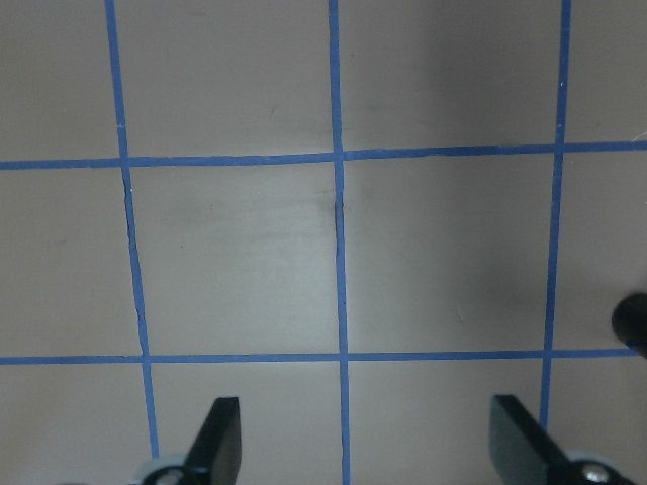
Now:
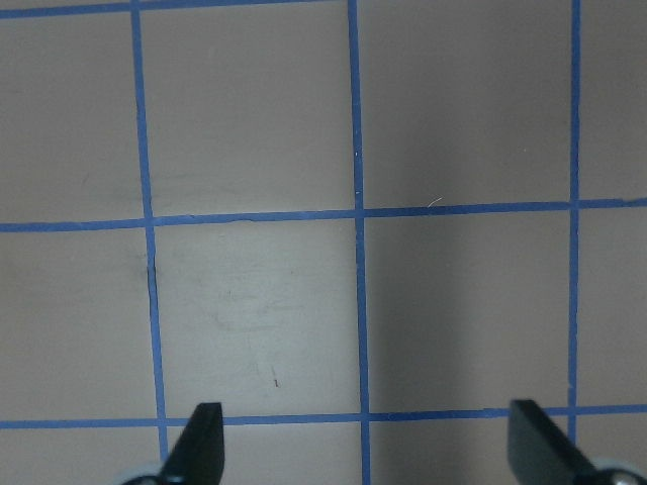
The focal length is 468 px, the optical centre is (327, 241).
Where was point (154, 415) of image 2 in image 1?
[335, 350]
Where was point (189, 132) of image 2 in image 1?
[385, 60]
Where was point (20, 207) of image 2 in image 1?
[204, 140]
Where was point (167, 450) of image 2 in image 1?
[347, 383]
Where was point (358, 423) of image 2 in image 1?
[540, 360]
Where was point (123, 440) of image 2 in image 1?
[305, 373]
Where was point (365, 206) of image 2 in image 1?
[566, 140]
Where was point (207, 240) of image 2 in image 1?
[398, 175]
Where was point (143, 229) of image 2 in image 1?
[331, 164]
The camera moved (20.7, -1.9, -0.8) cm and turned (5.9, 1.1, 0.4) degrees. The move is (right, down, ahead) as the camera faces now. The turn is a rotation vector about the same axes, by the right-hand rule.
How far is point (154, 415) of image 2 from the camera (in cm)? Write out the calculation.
In image 1: (335, 350)
Lens distortion: small
With the camera's turn undone = (335, 350) rotated by (-5.9, -1.1, -0.4) degrees = (327, 402)
Disparity in x = 327 - 154 = 173 px
Pixels from centre = 327 - 327 = 0 px
Depth = (focal length × move right - pixels from centre × move ahead) / disparity = (468 × 20.7 - 0 × (-0.8)) / 173 = (9687.6 - 0) / 173 = 9687.6 / 173 = 56.0 cm
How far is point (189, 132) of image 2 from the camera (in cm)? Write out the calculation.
In image 1: (385, 60)
Lens distortion: small
With the camera's turn undone = (385, 60) rotated by (-5.9, -1.1, -0.4) degrees = (373, 113)
Disparity in x = 373 - 189 = 184 px
Pixels from centre = 373 - 327 = 46 px
Depth = (focal length × move right - pixels from centre × move ahead) / disparity = (468 × 20.7 - 46 × (-0.8)) / 184 = (9687.6 - (-36.8)) / 184 = 9724.4 / 184 = 52.9 cm
